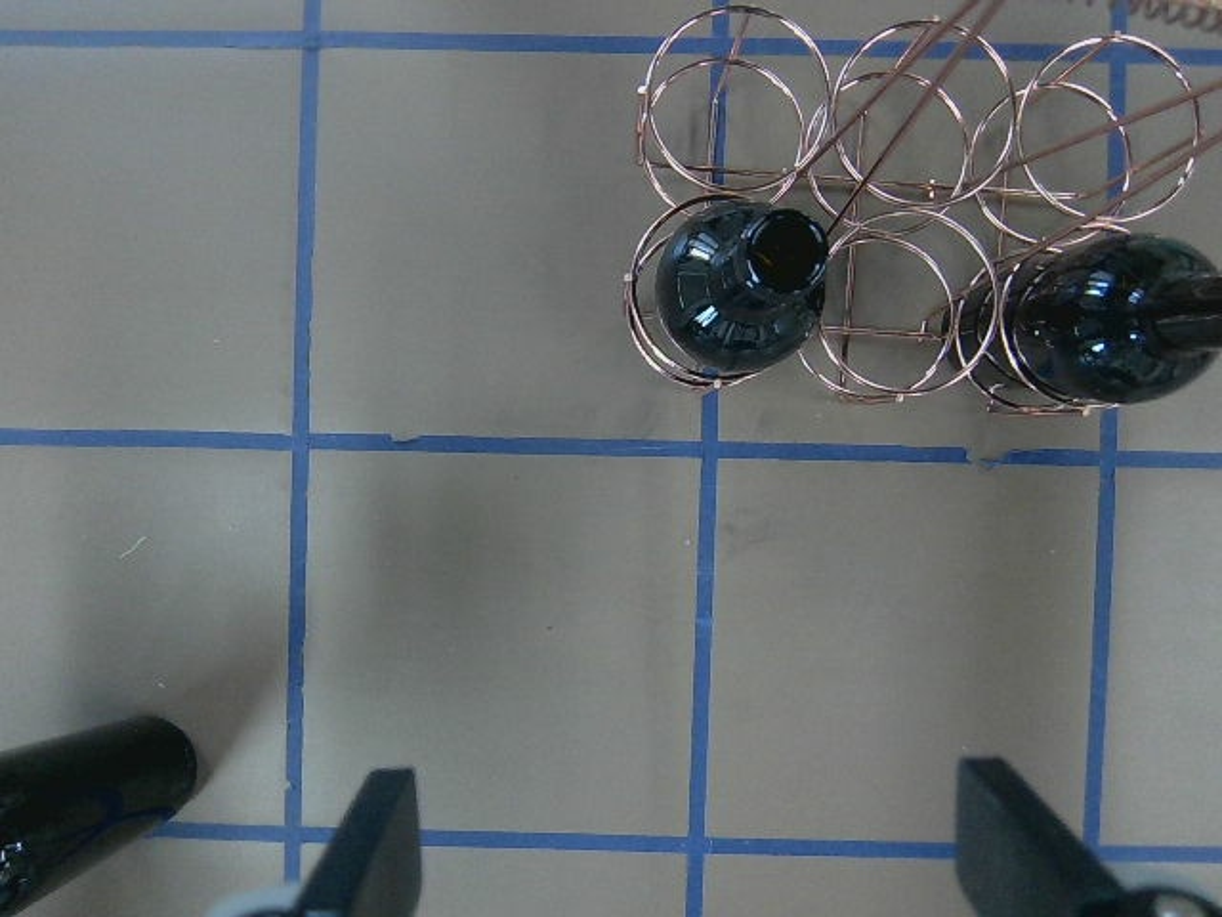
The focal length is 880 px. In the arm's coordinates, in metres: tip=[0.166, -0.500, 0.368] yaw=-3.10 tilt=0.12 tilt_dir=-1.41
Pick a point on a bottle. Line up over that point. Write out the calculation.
Bottle: pixel (745, 266)
Where the gripper would land: (647, 574)
Offset right in the image ≈ 0.028 m
Offset up in the image ≈ 0.122 m
Image right, in the arm's axes = (cos(yaw), sin(yaw)) = (cos(-3.10), sin(-3.10)) = (-0.999, -0.042)
Image up, in the arm's axes = (-sin(yaw), cos(yaw)) = (0.042, -0.999)
Move = offset right * image right + offset up * image up = 0.028 * (-0.999, -0.042) + 0.122 * (0.042, -0.999) = (-0.023, -0.123) m
Goal = tip + move = (0.166, -0.500) + (-0.023, -0.123) = (0.143, -0.623) m
Length of the move = sqrt((-0.023)^2 + (-0.123)^2) = 0.125 m
Lined up before moving (within 0.02 m)? 0.125 >= 0.02, so no
